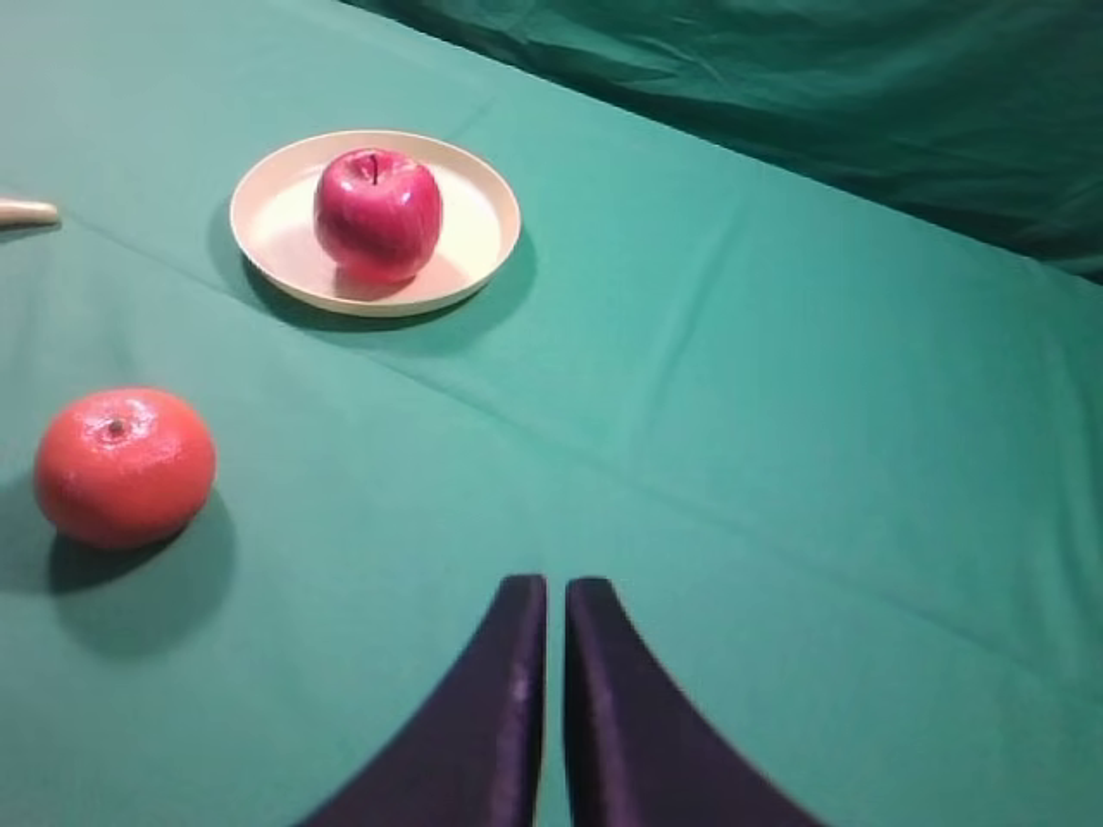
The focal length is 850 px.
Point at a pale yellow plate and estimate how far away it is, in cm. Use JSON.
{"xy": [274, 216], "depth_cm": 56.2}
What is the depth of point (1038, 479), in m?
0.504
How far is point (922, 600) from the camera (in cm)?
43.9
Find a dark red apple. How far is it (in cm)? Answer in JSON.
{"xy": [378, 212], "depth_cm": 48.4}
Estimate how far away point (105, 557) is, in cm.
39.8
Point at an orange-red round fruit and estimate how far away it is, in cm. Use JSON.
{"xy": [126, 466], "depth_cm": 36.9}
